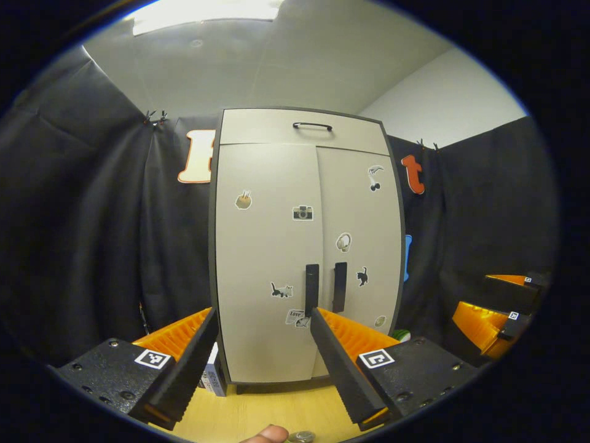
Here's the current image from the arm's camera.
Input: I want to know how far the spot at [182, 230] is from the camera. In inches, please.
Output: about 28.2 inches
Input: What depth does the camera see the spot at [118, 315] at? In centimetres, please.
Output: about 40.1 centimetres
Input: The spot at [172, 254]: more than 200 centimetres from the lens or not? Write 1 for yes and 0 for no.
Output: 0
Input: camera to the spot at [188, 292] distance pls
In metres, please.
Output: about 0.691 metres
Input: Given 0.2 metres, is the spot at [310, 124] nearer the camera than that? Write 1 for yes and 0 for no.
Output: 0
